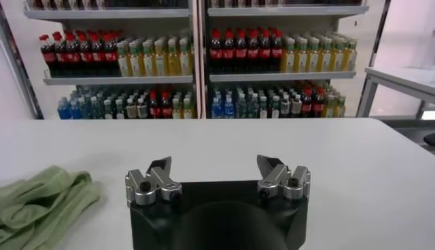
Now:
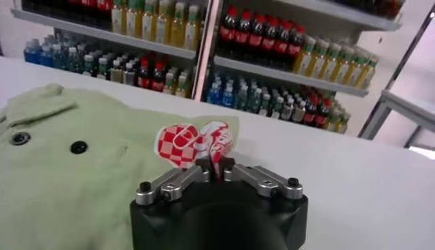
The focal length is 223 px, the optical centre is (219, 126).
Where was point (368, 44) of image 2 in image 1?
[346, 29]
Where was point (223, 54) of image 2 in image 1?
[216, 72]
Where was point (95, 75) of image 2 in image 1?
[115, 115]
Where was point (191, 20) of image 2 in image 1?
[183, 50]
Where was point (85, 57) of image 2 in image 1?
[105, 102]
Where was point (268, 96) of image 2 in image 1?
[264, 98]
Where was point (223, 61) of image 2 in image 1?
[218, 77]
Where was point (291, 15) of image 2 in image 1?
[269, 22]
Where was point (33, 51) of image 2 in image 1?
[64, 107]
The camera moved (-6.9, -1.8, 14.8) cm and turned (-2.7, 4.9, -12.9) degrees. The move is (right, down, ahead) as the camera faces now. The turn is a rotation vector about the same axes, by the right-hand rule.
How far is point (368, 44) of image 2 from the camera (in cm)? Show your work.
Same point in image 1: (346, 29)
Lens distortion: small
With the camera's turn undone = (346, 29) rotated by (2.7, -4.9, 12.9) degrees = (343, 49)
Shift in x = 343 − 368 = -25 px
Pixels from centre = 343 − 219 = 124 px
Depth = (focal length × move right − pixels from centre × move ahead) / shift = (223 × (-6.9) − 124 × 14.8) / (-25) = (-1538.7 − 1835.2) / (-25) = -3373.9 / (-25) = 135.0 cm
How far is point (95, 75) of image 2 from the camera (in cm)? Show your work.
Same point in image 1: (115, 115)
Lens distortion: small
With the camera's turn undone = (115, 115) rotated by (2.7, -4.9, 12.9) degrees = (97, 77)
Shift in x = 97 − 95 = 2 px, too small to triangulate
Depth by eye ≈ 122.1 cm
